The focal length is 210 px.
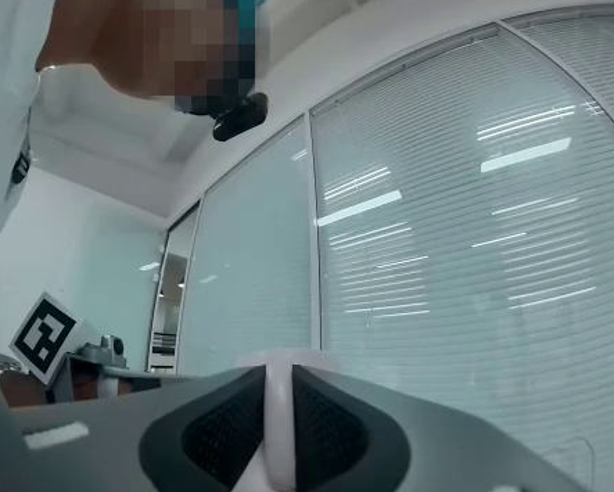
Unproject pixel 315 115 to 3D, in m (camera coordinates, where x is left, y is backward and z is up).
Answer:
(-0.063, -1.215, 0.810)

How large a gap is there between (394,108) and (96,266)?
10.048 feet

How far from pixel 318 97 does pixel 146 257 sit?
2603 millimetres

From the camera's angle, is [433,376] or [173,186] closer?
[433,376]

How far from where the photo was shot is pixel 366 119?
3.117 feet

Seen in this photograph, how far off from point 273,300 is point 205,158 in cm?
218.8

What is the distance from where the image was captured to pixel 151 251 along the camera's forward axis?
7.641 ft

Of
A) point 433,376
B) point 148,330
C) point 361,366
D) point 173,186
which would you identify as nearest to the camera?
point 433,376

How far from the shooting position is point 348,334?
2.157 ft

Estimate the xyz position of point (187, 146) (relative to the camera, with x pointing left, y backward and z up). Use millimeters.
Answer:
(1800, -2824, 1594)

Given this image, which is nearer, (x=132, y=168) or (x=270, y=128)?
(x=270, y=128)

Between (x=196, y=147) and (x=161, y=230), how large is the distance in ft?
4.631

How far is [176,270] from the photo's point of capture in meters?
2.505

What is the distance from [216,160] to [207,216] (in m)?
0.703

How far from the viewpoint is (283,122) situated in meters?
1.408

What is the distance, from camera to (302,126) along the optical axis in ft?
4.100

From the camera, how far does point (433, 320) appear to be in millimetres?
531

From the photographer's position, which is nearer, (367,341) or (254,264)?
(367,341)

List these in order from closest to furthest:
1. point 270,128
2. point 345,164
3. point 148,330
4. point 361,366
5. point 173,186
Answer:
1. point 361,366
2. point 345,164
3. point 270,128
4. point 148,330
5. point 173,186

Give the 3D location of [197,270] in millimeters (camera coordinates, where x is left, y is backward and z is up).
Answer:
(868, -1517, -187)

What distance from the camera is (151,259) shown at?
230.2 cm

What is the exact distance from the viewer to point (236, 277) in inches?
45.10

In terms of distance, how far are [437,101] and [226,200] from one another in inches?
57.73
